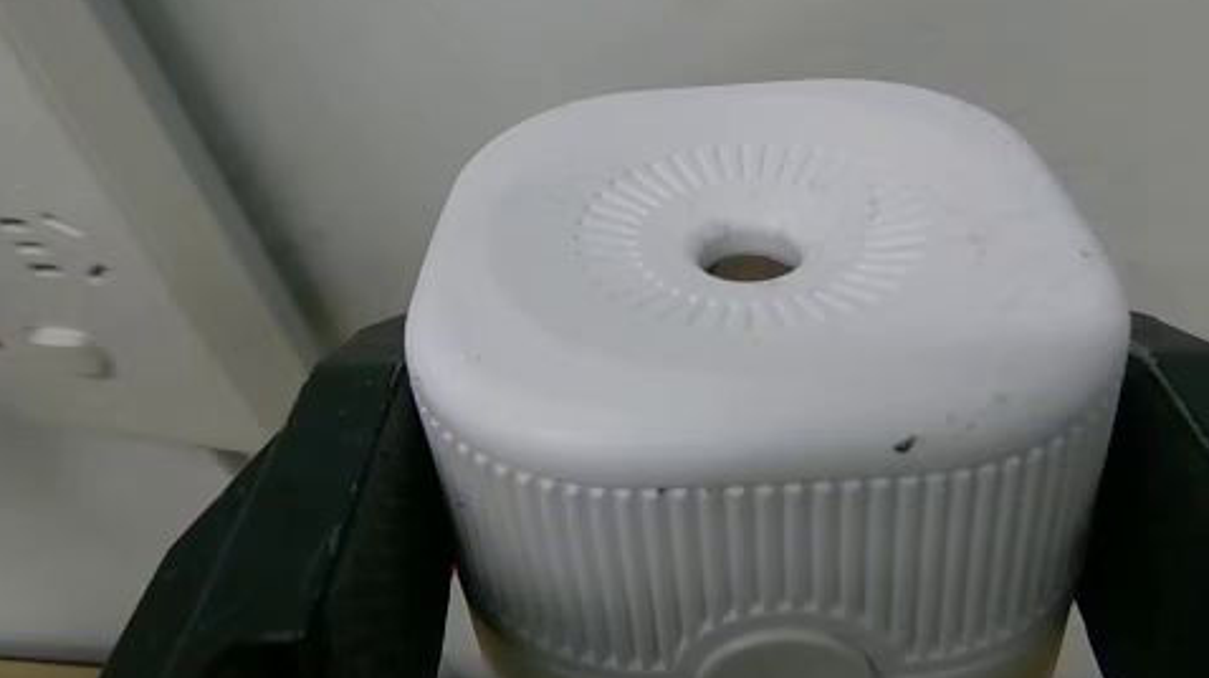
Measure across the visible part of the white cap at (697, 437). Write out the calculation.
Actual size ≈ 4.8 cm
Edge pixels: (431, 437), (1106, 437)
Apparent size = 1106 − 431 = 675 px
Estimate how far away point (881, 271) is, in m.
0.075
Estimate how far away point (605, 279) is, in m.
0.077
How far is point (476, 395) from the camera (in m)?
0.067
